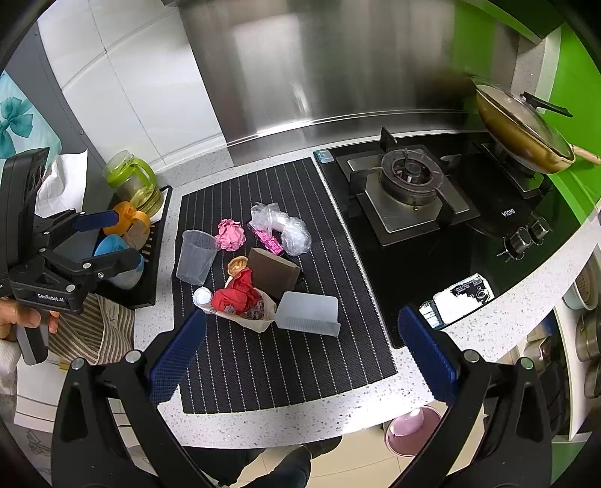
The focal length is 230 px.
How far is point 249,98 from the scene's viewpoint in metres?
0.38

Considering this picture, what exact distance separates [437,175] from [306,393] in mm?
402

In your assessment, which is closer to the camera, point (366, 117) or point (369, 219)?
point (369, 219)

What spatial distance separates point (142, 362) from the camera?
61 millimetres

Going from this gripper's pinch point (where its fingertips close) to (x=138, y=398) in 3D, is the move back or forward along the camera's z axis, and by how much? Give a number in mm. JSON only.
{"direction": "back", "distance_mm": 84}

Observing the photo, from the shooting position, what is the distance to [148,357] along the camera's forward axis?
0.213 ft

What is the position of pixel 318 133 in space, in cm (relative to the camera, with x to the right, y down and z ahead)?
(4.1, -24.5, 47.6)

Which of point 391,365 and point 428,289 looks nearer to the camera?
point 391,365

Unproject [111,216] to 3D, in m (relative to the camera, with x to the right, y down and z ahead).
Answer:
(-0.215, -0.030, 0.196)

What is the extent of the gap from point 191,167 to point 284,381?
46.6 centimetres

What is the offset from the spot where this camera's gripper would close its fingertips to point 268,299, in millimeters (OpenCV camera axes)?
(-44, 37, 167)

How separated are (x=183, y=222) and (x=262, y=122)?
26.4 cm

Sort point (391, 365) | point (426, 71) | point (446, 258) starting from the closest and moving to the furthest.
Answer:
1. point (391, 365)
2. point (446, 258)
3. point (426, 71)

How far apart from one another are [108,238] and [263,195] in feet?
1.03

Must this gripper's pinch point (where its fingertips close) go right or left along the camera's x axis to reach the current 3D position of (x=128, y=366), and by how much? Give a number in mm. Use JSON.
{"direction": "left", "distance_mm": 62}

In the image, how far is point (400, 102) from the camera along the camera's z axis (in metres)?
0.44

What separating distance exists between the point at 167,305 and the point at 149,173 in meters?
0.26

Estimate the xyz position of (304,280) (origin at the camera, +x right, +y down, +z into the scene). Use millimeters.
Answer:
(6, 53, 330)

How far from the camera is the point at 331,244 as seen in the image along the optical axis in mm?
355

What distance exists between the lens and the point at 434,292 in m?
0.28

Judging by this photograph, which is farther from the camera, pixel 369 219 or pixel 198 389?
pixel 369 219

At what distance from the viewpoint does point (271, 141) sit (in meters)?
0.47

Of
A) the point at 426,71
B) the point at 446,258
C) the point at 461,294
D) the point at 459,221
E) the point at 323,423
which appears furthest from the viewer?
the point at 426,71

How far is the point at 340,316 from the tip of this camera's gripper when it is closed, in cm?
18.4

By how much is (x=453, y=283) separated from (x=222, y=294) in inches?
12.70

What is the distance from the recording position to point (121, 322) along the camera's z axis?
0.955 ft

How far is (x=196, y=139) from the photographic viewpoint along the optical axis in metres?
0.43
